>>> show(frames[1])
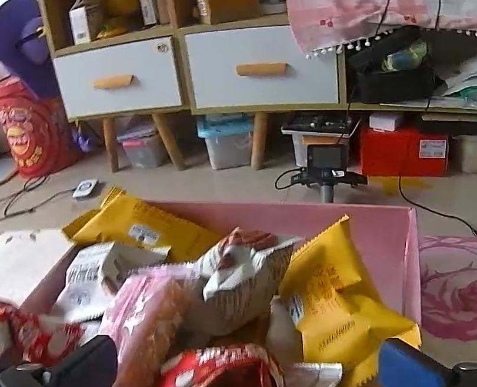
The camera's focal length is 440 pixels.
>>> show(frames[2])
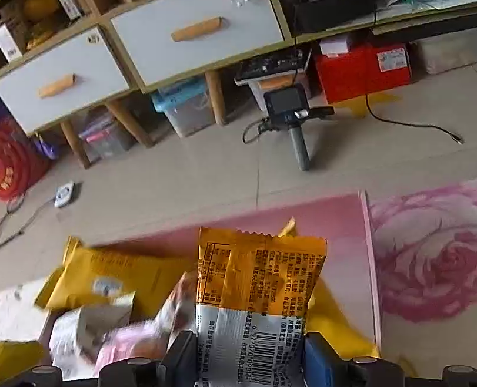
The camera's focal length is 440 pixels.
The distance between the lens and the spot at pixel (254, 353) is 12.5 centimeters.
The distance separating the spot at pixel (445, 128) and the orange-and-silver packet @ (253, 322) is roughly 89.1 centimeters.
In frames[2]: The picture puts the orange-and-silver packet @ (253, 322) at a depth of 12.5 centimeters.
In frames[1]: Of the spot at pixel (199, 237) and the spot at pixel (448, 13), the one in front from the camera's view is the spot at pixel (199, 237).
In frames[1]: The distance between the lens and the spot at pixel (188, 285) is 24.7 centimeters.
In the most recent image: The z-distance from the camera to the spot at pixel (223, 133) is 116.4 centimeters.
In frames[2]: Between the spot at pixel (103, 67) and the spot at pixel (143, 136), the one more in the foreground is the spot at pixel (103, 67).
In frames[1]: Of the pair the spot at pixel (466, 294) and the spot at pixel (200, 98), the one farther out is the spot at pixel (200, 98).
